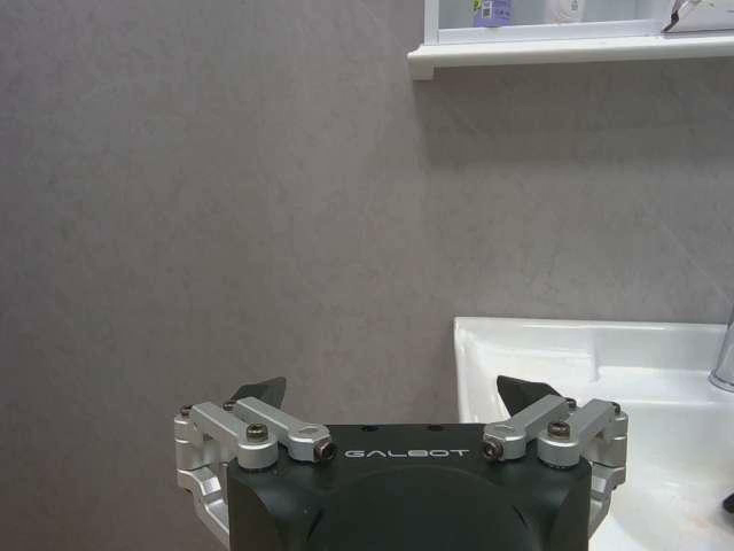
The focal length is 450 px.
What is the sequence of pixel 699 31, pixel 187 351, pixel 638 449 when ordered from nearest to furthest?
pixel 699 31, pixel 638 449, pixel 187 351

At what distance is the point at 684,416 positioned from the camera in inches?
23.87

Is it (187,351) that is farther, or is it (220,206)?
(187,351)

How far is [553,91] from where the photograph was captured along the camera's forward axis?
64.0cm

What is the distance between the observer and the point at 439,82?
2.155 ft

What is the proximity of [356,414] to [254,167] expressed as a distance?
0.465 m

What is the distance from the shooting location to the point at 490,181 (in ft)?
2.242

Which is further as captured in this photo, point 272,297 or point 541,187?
point 272,297

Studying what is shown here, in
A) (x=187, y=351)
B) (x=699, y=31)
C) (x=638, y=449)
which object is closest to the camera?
(x=699, y=31)

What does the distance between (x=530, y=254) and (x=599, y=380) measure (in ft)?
0.697

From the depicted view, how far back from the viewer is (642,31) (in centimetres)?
51.9

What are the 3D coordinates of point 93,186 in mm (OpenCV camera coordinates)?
(-471, -162, 771)

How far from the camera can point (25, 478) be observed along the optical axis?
97.0 centimetres

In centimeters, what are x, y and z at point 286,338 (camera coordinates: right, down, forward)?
(-14.4, 10.0, 79.7)

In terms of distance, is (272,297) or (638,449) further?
(272,297)

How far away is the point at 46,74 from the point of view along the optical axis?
0.732 metres

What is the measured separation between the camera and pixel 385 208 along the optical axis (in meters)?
0.715

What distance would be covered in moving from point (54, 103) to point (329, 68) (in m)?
0.467

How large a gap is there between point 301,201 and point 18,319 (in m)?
0.613

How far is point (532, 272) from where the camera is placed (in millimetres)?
710

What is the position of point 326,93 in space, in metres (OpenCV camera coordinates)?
(-0.063, -0.284, 0.683)

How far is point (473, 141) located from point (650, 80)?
0.822 ft

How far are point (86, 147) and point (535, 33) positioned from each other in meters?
0.711
